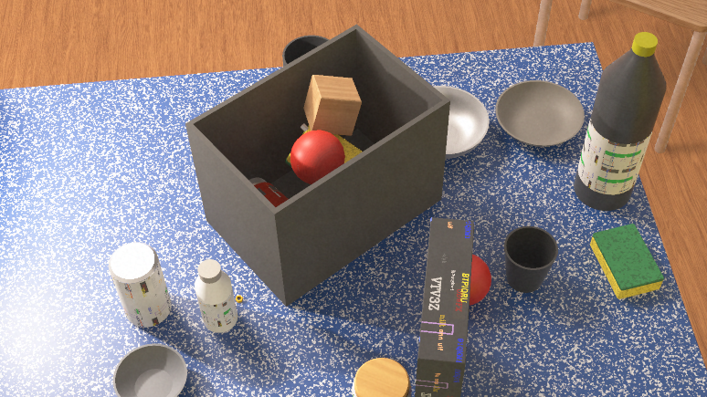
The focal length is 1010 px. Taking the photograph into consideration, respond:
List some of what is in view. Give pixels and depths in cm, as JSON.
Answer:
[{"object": "bottle", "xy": [620, 126], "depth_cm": 139.3}, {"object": "block", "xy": [332, 104], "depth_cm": 140.0}, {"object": "cup", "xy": [530, 255], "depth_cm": 146.7}, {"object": "can", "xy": [140, 284], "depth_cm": 133.8}]

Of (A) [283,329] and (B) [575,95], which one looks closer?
(A) [283,329]

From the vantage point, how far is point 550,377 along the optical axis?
1.37 metres

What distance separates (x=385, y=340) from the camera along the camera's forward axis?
1.41 metres

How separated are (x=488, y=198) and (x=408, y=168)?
18.9 centimetres

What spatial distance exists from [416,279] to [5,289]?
1.955 ft

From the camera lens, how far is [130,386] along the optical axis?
53.61 inches

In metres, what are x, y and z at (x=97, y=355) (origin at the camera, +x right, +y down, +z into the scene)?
(-0.354, 0.217, 1.400)

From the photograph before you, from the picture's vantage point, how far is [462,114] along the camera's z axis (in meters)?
1.65

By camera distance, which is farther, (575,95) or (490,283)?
(575,95)

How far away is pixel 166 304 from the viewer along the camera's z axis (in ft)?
4.64

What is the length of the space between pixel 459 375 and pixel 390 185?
39.0cm

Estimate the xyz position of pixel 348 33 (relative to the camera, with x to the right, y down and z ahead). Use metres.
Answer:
(-0.007, -0.239, 1.469)

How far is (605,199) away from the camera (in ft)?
4.98

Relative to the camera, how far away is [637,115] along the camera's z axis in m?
1.37

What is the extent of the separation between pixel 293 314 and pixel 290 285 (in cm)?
4.9

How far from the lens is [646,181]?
2647 millimetres

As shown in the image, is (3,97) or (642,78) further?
(3,97)
